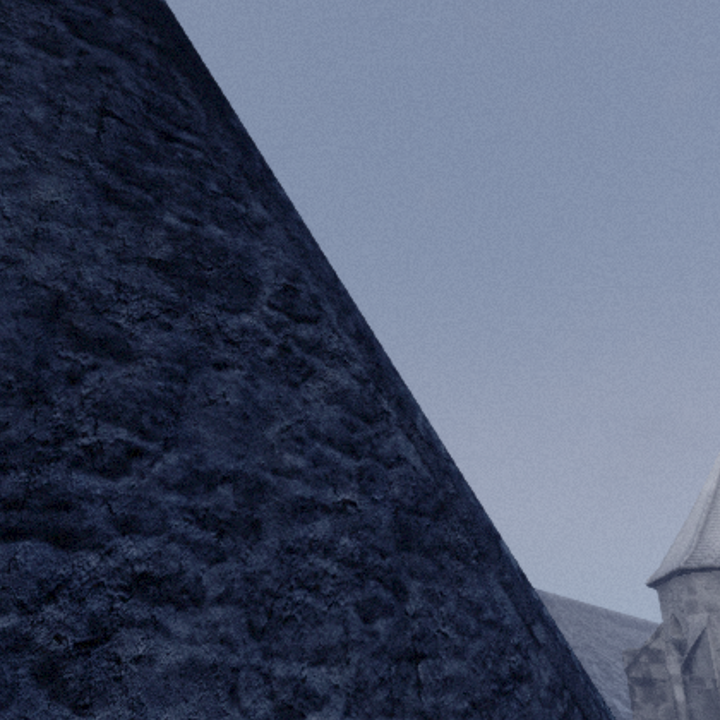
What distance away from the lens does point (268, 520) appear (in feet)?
6.97

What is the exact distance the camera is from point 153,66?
2.60 m

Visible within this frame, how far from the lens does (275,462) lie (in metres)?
2.24

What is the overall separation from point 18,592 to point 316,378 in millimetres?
1398

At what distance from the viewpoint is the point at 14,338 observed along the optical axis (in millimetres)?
1782

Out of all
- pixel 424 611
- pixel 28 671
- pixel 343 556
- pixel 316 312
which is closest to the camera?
pixel 28 671

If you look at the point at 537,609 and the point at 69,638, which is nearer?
the point at 69,638

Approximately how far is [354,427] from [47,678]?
4.86 feet

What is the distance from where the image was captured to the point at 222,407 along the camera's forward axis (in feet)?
7.14

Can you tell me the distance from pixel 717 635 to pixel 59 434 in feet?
62.7

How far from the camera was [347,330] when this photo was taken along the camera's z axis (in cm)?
278

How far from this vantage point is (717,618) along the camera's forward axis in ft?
51.9

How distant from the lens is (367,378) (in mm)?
2746

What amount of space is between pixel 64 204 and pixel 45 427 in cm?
89

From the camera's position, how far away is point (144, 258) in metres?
2.20

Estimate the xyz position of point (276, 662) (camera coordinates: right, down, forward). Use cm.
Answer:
(-30, 108, 195)

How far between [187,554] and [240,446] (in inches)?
17.9

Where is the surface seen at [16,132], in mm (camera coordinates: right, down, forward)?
(-1321, -869, 2046)

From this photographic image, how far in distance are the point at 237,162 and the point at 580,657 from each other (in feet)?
98.7

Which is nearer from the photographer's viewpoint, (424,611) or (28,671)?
(28,671)

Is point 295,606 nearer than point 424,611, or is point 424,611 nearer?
point 295,606

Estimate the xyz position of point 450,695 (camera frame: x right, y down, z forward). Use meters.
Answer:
(0.38, 1.44, 2.37)

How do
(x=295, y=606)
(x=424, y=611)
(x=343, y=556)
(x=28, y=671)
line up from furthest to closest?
(x=424, y=611)
(x=343, y=556)
(x=295, y=606)
(x=28, y=671)
